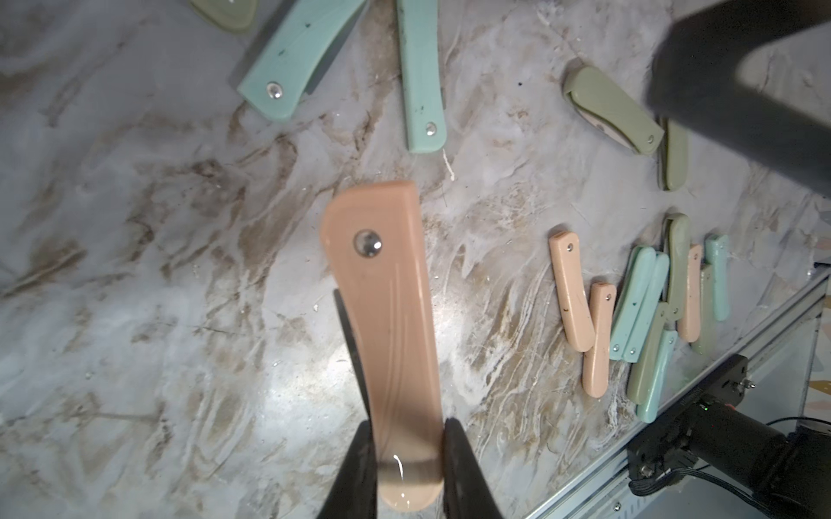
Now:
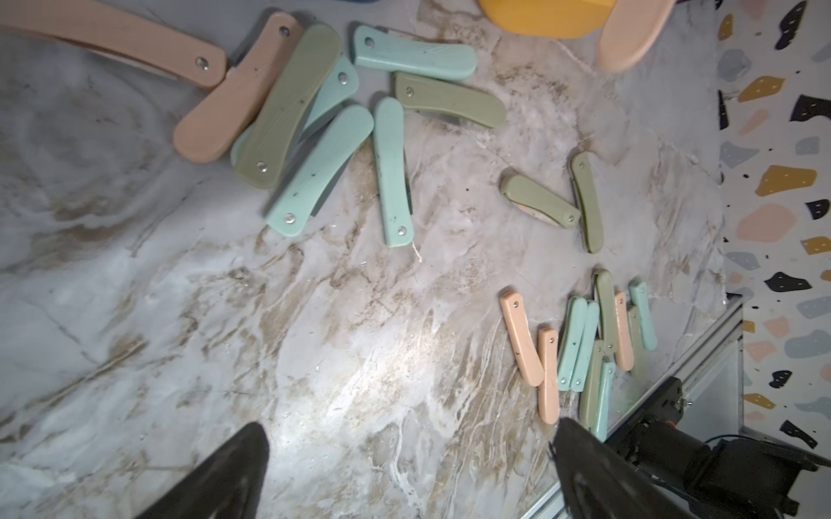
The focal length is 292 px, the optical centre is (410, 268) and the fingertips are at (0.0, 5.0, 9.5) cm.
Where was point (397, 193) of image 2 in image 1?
[426, 73]
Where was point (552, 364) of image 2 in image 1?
[606, 327]
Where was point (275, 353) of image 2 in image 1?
[261, 283]
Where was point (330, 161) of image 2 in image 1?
[331, 7]
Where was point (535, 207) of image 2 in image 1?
[606, 119]
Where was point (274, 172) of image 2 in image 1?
[248, 6]
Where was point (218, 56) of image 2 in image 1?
out of view
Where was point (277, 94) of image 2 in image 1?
out of view
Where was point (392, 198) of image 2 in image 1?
[419, 78]
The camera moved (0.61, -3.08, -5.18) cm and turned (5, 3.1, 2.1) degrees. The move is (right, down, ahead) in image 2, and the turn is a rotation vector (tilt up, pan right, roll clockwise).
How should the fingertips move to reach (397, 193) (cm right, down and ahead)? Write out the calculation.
Match in image 1: (426, 73)
Lens distortion: small
Without the rotation = (426, 73) rotated by (-5, -3.1, -2.1) degrees = (403, 108)
Disparity in y = 108 - 193 = -85 px
Pixels from centre = 108 - 268 = -160 px
Depth = (focal length · move down - pixels from centre · move ahead) / disparity = (292 · (-3.08) - (-160) · (-5.18)) / (-85) = (-899.36 - 828.8) / (-85) = -1728.16 / (-85) = 20.3 cm
Right of the camera ≈ -0.9 cm
Down from the camera ≈ -4.9 cm
From the fingertips = (right, down, depth) - fingertips = (-0.9, -4.9, 20.3) - (0.0, 5.0, 9.5) = (-0.9, -9.9, 10.8) cm
Between the fingers? no
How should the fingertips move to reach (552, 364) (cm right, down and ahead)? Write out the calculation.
Match in image 1: (606, 327)
Lens distortion: small
Without the rotation = (606, 327) rotated by (-5, -3.1, -2.1) degrees = (590, 345)
Disparity in x = 590 - 552 = 38 px
Pixels from centre = 590 - 410 = 180 px
Depth = (focal length · move right - pixels from centre · move ahead) / disparity = (292 · 0.61 - 180 · (-5.18)) / 38 = (178.12 - (-932.4)) / 38 = 1110.52 / 38 = 29.2 cm
Right of the camera ≈ 14.3 cm
Down from the camera ≈ 9.0 cm
From the fingertips = (right, down, depth) - fingertips = (14.3, 9.0, 29.2) - (0.0, 5.0, 9.5) = (14.3, 4.0, 19.7) cm
Between the fingers? no
